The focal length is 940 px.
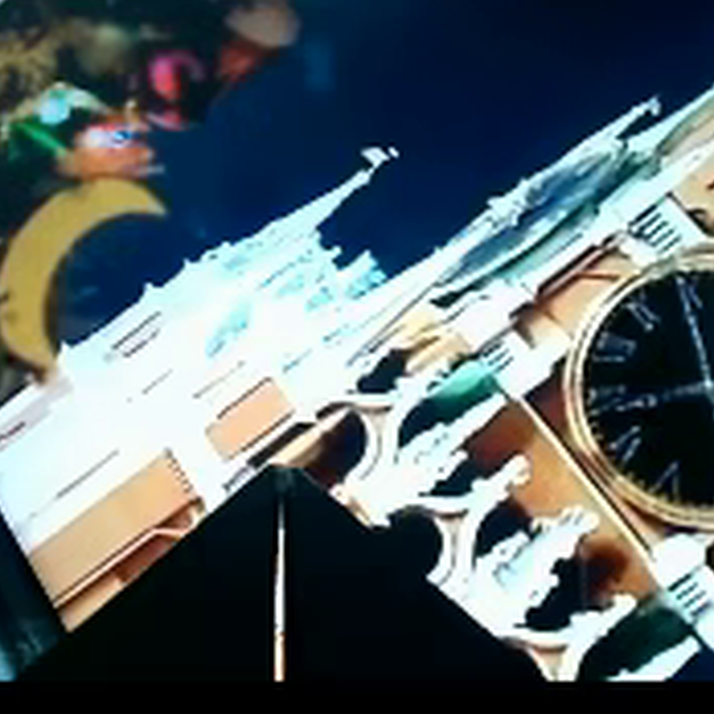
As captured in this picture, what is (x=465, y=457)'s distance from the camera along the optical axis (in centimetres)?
25.3

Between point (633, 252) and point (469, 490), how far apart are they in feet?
0.257

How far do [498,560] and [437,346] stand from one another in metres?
0.061

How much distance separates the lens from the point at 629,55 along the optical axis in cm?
28.1

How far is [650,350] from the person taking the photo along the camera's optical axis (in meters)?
0.252

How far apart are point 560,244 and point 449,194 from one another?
34 millimetres

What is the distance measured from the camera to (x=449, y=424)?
25.7 cm

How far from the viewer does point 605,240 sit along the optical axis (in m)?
0.265

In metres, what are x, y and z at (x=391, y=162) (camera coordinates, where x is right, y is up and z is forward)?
(0.010, 0.058, 0.282)

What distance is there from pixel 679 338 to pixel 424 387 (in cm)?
6.6

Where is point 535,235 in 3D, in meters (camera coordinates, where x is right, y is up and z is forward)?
(0.049, 0.034, 0.269)

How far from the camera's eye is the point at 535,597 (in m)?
0.238

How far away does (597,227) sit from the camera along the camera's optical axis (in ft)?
0.871

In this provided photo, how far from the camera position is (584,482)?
0.803 ft

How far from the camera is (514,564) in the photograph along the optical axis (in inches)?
9.49

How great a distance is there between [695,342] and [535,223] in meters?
0.053

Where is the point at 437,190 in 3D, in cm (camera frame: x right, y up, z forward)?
(2.3, 4.8, 27.5)

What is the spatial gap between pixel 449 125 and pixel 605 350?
8.1cm
